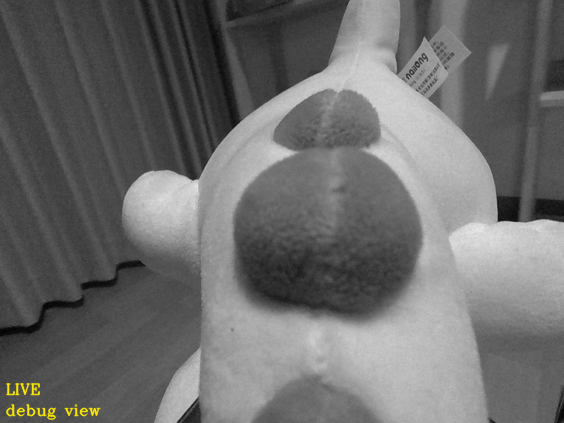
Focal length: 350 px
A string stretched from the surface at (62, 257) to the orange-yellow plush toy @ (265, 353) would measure 51.6 in.
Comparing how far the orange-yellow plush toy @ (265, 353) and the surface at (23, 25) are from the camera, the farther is the surface at (23, 25).
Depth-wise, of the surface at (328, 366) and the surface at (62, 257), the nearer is the surface at (328, 366).
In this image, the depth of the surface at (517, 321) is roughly 3.8 in.
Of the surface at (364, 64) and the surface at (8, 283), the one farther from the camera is the surface at (8, 283).
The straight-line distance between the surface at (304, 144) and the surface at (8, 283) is 52.4 in.
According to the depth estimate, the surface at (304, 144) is 3.0 in from the camera.
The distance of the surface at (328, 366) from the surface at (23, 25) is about 52.7 in.
